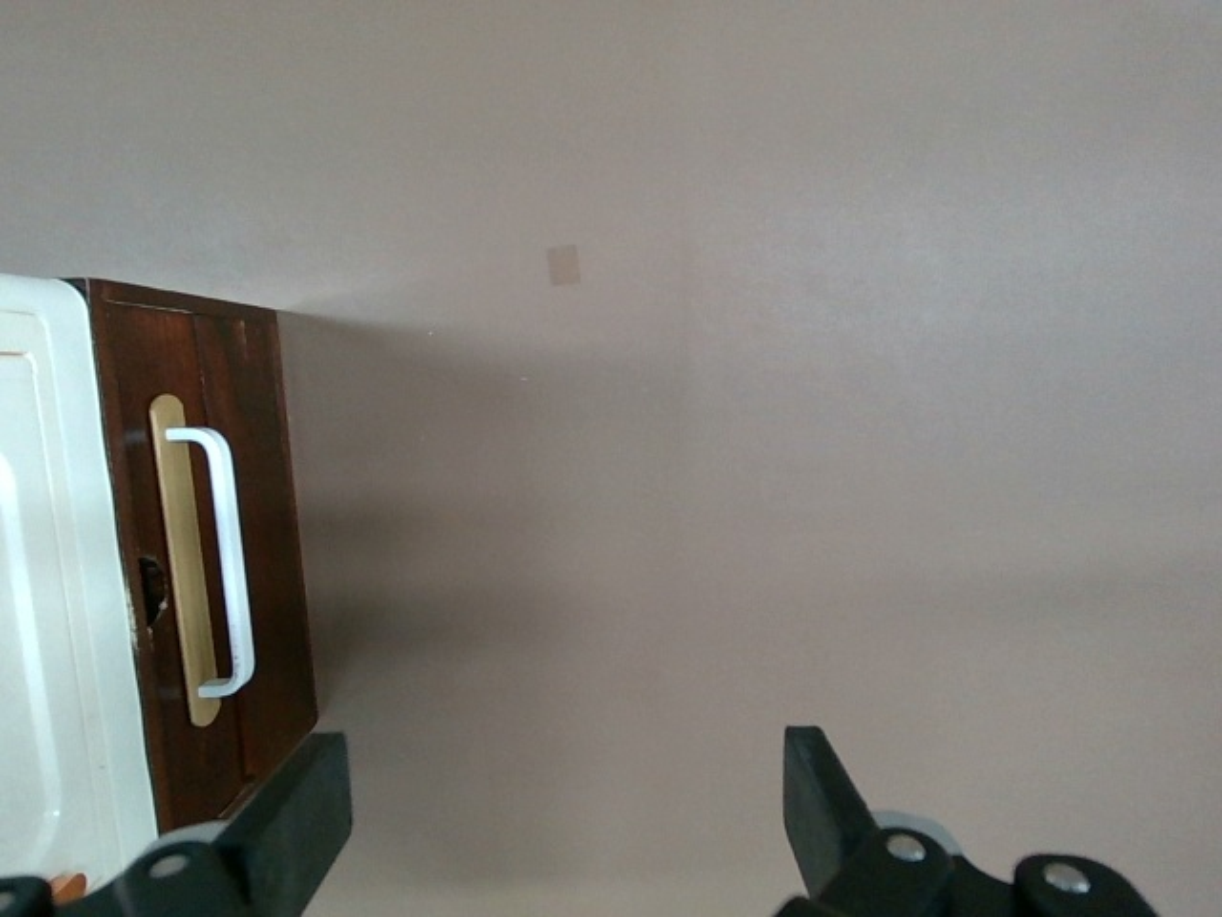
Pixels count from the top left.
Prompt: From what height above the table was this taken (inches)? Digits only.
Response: 23.2

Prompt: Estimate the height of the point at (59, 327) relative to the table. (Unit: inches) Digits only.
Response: 8.6

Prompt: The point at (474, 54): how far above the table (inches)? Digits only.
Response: 0.0

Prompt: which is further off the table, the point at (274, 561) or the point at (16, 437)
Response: point at (16, 437)

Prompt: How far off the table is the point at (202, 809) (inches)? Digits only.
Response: 6.6

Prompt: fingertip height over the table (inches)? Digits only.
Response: 17.1

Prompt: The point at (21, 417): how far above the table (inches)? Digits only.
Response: 9.8

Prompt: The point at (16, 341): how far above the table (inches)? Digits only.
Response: 9.6

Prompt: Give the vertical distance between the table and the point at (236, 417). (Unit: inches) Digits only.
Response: 2.8

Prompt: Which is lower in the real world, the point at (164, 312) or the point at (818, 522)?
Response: point at (818, 522)

